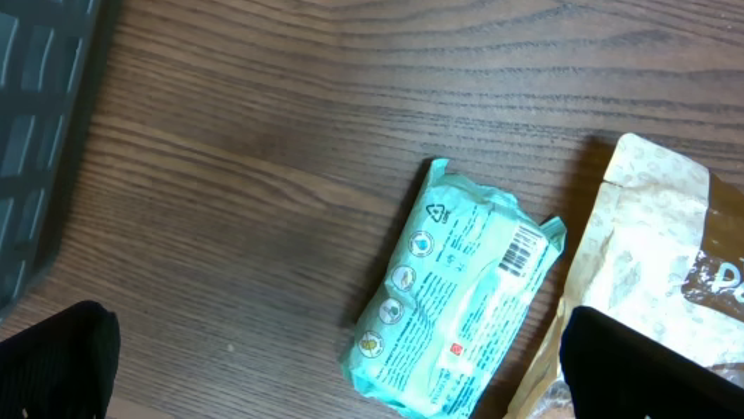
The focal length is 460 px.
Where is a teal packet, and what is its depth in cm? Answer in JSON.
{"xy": [439, 322], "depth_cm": 22.8}
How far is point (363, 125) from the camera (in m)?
0.248
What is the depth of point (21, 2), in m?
0.159
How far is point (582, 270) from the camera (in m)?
0.220
